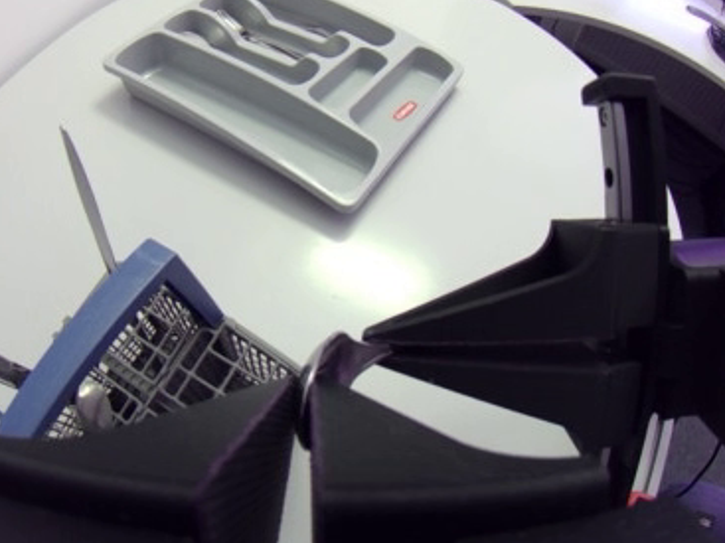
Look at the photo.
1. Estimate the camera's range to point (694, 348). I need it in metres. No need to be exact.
0.10m
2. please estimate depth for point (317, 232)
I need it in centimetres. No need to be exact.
42cm
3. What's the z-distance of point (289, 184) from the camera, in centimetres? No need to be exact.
44cm
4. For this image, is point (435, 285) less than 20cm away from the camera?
no
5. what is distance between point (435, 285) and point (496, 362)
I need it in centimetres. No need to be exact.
29cm
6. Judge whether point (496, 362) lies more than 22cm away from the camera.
no
